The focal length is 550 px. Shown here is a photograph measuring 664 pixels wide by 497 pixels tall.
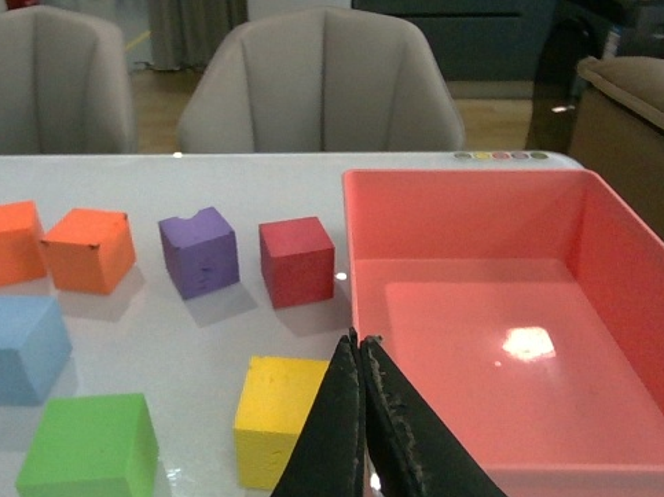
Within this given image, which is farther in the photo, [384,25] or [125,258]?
[384,25]

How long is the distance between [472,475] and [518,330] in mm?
462

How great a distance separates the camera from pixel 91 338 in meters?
0.48

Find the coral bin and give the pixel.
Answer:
(622, 481)

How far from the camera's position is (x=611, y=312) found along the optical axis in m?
0.50

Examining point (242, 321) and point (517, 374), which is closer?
point (517, 374)

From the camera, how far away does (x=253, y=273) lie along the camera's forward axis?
0.57 m

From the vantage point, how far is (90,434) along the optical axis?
0.32 meters

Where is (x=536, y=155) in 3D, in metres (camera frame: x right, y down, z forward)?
(0.293, -0.134, 0.803)

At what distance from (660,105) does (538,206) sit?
959mm

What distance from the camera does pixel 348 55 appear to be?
0.97 m

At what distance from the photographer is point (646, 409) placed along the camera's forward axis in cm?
43.1

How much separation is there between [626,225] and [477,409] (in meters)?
0.20

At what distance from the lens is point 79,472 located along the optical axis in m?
0.30

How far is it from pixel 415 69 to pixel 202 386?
70.0 centimetres

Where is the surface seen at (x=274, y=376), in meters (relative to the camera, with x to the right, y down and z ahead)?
(-0.039, 0.085, 0.365)

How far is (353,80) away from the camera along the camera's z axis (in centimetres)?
97.3

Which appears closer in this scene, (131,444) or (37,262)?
(131,444)
